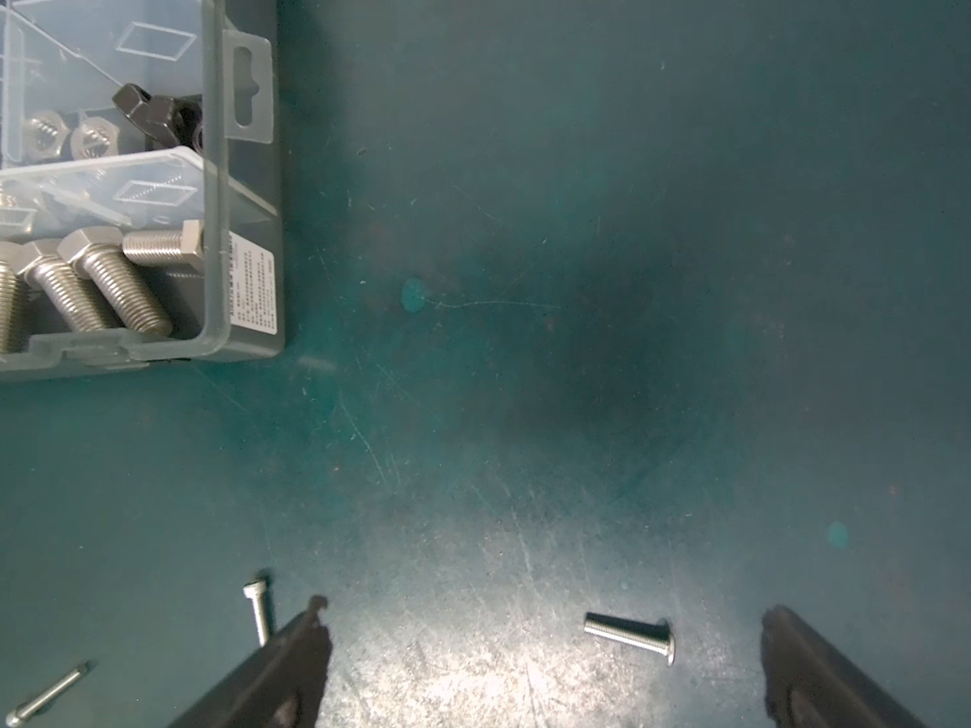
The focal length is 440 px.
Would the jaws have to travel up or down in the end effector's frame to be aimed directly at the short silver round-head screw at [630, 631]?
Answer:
down
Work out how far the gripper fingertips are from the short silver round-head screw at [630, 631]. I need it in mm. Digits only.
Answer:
117
